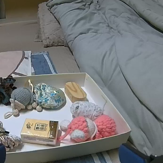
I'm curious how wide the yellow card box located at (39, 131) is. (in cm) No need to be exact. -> 8 cm
